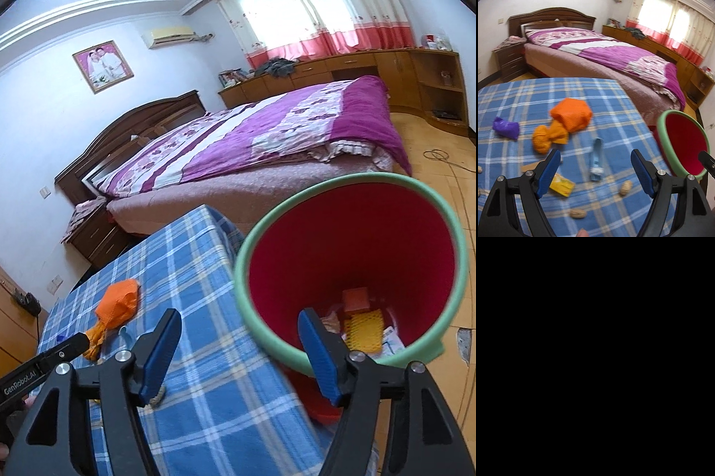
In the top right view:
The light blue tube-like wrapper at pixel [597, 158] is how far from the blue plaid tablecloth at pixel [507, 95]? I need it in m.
About 0.320m.
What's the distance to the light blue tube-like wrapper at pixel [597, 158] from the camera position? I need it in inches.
About 7.8in.
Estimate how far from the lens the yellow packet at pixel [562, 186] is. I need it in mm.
About 138mm.
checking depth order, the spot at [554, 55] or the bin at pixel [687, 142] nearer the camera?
The bin at pixel [687, 142].
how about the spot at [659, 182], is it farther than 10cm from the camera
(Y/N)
N.
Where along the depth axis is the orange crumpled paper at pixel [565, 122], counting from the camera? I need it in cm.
About 20.0cm.
